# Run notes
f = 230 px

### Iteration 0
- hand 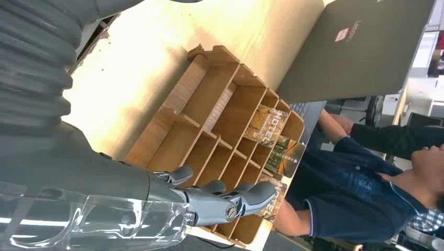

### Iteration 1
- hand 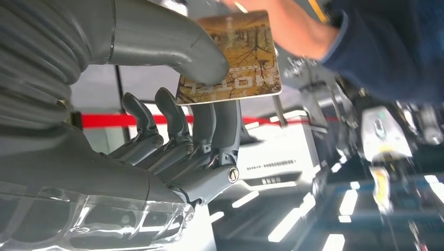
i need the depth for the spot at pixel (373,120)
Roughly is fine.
About 1.58 meters from the camera.

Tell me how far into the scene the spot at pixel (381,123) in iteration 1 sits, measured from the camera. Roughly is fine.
Looks like 1.55 meters.

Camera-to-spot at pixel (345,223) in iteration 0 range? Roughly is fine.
The depth is 0.60 meters.

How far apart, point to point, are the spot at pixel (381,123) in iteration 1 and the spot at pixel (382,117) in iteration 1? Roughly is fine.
Around 0.05 meters.

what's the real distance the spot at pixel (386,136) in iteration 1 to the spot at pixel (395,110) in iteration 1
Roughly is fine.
About 0.19 meters apart.

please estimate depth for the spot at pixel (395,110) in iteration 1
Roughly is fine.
It's 1.55 meters away.

